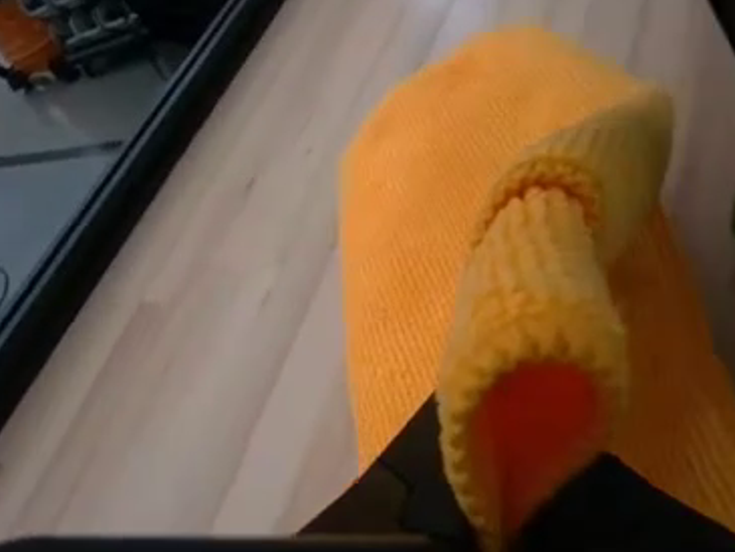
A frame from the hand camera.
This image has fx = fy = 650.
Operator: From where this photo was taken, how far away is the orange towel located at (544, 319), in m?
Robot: 0.061
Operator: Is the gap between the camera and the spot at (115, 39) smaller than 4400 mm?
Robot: yes
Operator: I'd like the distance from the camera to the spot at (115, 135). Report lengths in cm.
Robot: 248.7
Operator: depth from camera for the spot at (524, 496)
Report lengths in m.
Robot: 0.069
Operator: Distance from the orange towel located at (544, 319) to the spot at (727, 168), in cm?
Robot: 15.2
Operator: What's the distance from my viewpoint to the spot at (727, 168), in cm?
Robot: 18.1
